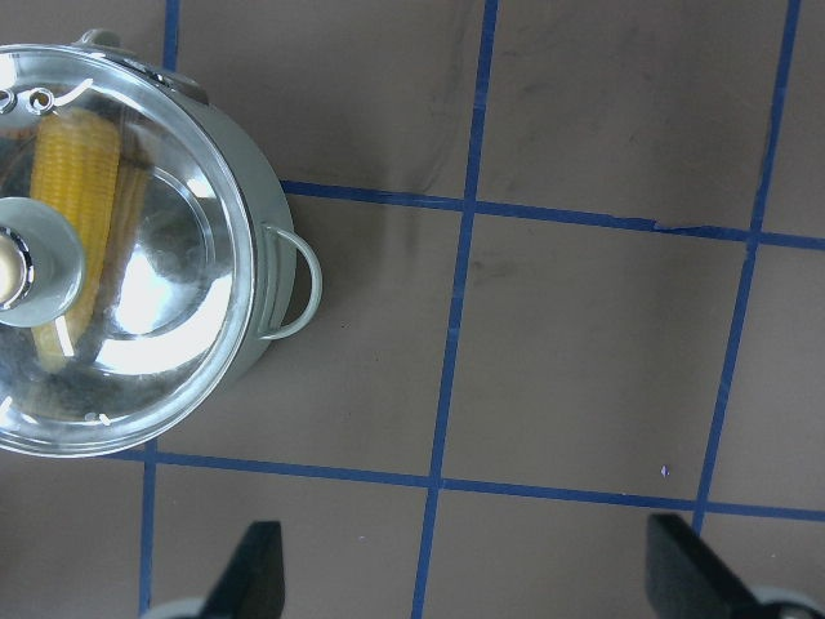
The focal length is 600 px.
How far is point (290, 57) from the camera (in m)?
0.457
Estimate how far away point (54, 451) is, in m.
0.371
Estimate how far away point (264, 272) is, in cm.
36.2
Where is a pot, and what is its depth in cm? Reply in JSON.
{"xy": [150, 245], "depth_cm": 38.4}
